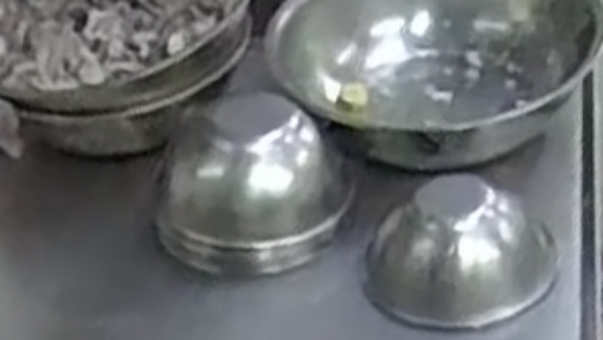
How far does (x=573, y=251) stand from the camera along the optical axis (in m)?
1.14

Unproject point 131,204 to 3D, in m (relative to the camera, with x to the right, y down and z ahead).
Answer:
(-0.151, 0.031, 1.212)

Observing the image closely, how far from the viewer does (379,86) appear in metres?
1.31

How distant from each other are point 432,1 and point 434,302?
0.39m

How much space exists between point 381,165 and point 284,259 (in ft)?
0.40

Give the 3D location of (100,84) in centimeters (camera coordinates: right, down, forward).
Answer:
(-17.2, -7.3, 117.4)

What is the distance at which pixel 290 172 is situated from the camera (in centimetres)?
112.9

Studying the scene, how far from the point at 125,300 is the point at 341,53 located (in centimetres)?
32.3

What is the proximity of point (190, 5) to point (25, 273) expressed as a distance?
276mm

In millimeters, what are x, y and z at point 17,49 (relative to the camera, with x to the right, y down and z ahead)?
(-259, -110, 1250)

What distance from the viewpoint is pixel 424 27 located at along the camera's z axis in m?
1.32

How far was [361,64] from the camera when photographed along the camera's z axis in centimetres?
130.1

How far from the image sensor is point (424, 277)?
1.04 m

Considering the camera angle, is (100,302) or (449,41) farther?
(449,41)

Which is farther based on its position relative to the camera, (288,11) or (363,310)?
(288,11)

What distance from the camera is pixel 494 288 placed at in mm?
1040

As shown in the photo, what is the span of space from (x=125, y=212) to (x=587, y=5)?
461 millimetres

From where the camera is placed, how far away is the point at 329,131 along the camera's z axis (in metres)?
1.14

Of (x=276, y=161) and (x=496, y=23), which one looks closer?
(x=276, y=161)

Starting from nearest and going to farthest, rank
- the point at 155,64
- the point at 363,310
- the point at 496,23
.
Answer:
the point at 363,310
the point at 155,64
the point at 496,23

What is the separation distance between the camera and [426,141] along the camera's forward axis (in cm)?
114.1

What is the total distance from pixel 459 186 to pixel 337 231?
0.429ft

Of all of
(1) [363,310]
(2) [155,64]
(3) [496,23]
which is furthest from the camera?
(3) [496,23]
